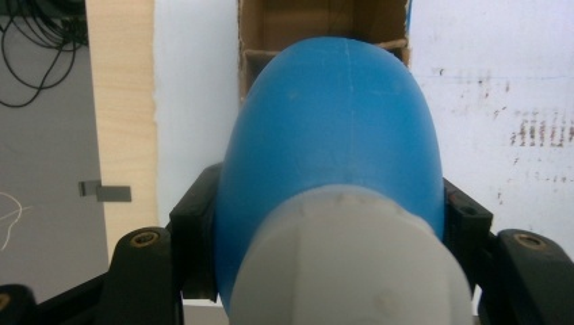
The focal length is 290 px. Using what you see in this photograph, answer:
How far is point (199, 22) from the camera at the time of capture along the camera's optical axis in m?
0.333

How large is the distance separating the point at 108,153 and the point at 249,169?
1.221ft

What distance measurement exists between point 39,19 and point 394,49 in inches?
47.81

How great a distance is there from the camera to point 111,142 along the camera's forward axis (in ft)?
1.218

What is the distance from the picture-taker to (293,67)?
0.079m

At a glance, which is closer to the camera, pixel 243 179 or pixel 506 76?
pixel 243 179

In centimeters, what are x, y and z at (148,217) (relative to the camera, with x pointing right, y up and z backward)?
(-18.4, -7.2, -38.7)

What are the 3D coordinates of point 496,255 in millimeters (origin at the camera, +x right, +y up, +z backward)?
(48, -21, -68)

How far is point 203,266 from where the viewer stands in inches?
2.91

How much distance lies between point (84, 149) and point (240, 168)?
119.8cm

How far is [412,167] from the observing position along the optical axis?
7.2cm

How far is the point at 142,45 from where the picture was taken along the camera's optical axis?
347mm

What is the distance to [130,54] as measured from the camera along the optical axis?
0.350 m

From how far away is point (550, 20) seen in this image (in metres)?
0.320

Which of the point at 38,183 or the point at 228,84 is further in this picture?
the point at 38,183

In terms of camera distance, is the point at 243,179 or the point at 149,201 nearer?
the point at 243,179

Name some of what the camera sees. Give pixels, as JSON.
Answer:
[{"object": "pale cap", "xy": [352, 270]}]

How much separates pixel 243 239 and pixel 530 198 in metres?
0.416
